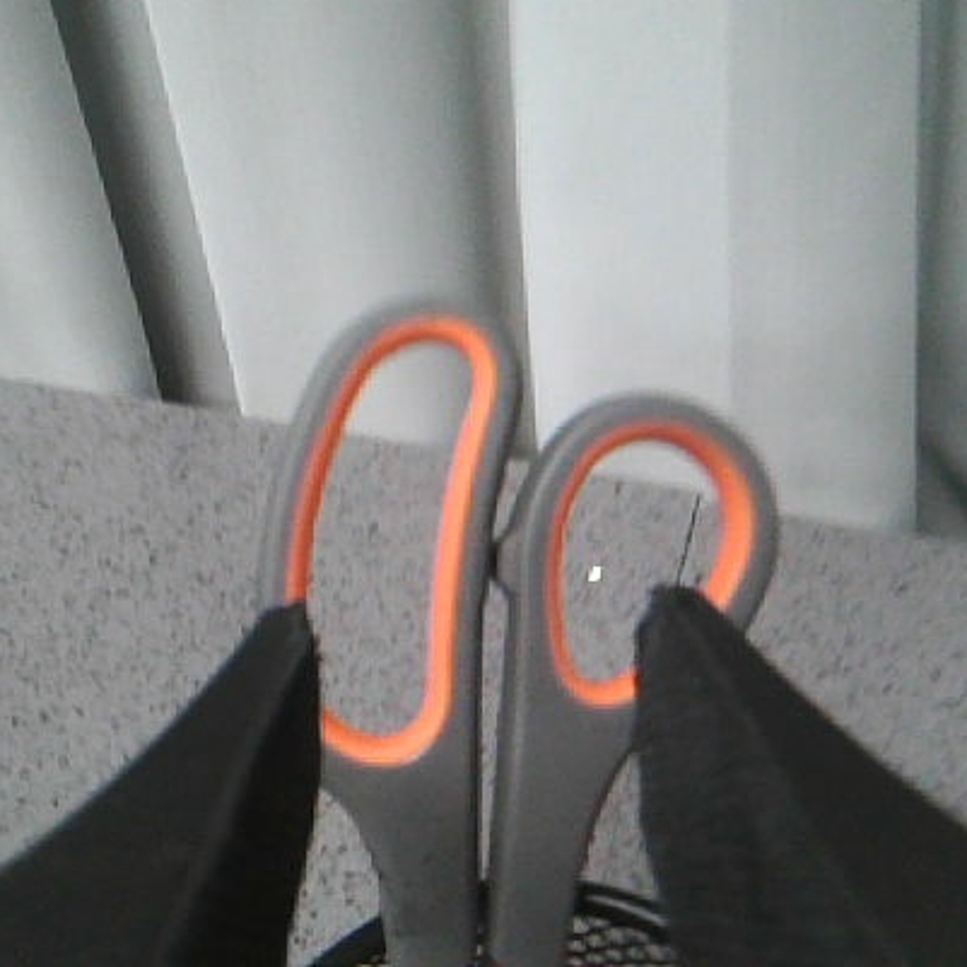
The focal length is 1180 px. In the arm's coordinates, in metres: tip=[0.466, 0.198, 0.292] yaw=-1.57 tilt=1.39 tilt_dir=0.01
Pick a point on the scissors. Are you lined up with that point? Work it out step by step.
Scissors: at (411, 784)
Spot straight below the gripper: below the picture
Gap right in the picture ~ -0.015 m
Gap up in the picture ~ 0.029 m
Picture right, in the arm's axes = (cos(yaw), sin(yaw)) = (cos(-1.57), sin(-1.57)) = (0.001, -1.000)
Picture up, in the arm's axes = (-sin(yaw), cos(yaw)) = (1.000, 0.001)
Move = gap right * picture right + gap up * picture up = -0.015 * (0.001, -1.000) + 0.029 * (1.000, 0.001) = (0.029, 0.015) m
Target = tip + move = (0.466, 0.198) + (0.029, 0.015) = (0.495, 0.213) m
Length of the move = sqrt(0.029**2 + 0.015**2) = 0.033 m
Lined up (within 0.02 m)? 0.033 >= 0.02, so no
